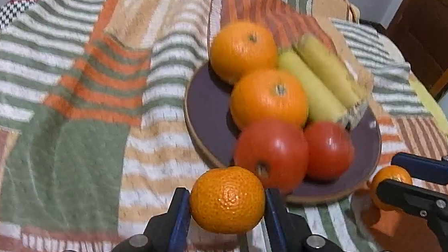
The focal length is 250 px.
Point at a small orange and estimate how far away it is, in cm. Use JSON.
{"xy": [227, 198], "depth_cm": 10.4}
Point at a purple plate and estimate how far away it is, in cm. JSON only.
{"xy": [213, 131], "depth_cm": 19.6}
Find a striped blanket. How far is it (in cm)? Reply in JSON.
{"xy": [64, 142], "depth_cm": 16.9}
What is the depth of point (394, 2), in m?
1.631
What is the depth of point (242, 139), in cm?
15.3
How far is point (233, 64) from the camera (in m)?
0.214
